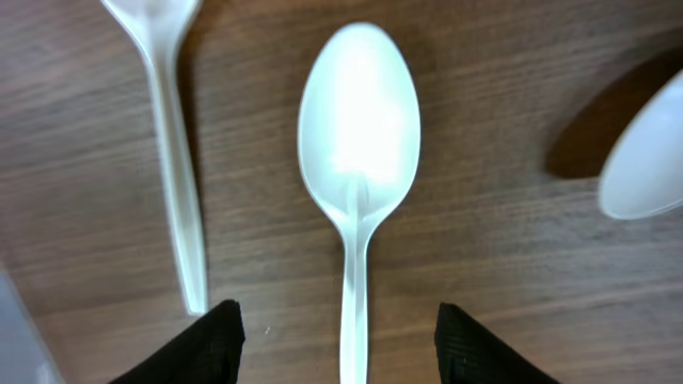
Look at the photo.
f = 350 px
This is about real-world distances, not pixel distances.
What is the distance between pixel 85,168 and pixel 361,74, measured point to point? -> approximately 4.2 in
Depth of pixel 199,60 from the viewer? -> approximately 4.4 in
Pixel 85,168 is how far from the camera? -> approximately 5.0 in
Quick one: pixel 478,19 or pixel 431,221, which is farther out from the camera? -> pixel 431,221
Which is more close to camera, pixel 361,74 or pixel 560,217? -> pixel 361,74
